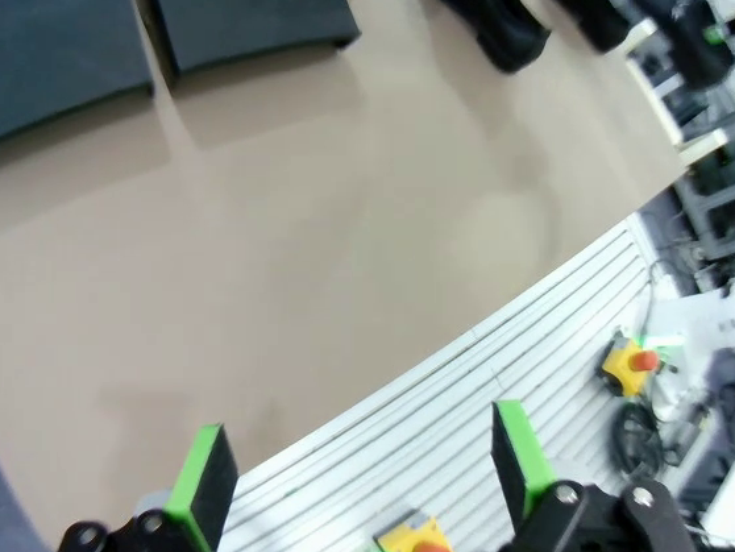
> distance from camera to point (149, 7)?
Roughly 45.7 centimetres.
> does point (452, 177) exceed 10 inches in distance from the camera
Yes.
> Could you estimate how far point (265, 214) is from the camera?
About 47.8 centimetres.
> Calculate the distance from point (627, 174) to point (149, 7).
The distance is about 76.5 centimetres.
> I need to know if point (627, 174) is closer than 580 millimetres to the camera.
No.
